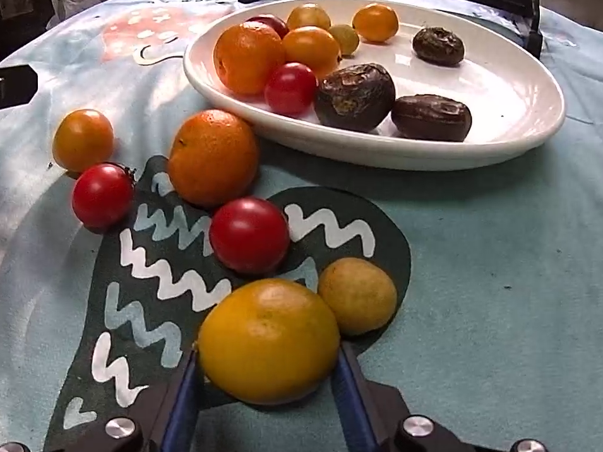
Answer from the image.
hey, quick one: which side does the white plate at <513, 98> need to scoot toward to be centred horizontally in the picture?
Left.
On screen, must the red tomato at <249, 232> move down or up to reach the white plate at <513, 98>?
Up.
In image coordinates, is the white plate at <513, 98> located right or left of the big orange at <214, 152>?
Right.
To bring the red tomato at <249, 232> to the white plate at <513, 98>, should the robot move it toward the left or the right side of the image?
Right.
Does the big orange at <214, 152> measure under 2 centimetres across? Reply YES or NO.
NO.
The dark brown fruit at <421, 115> is fixed in place; which horizontal direction should the white plate at <513, 98> be shifted to reach it?
Left.
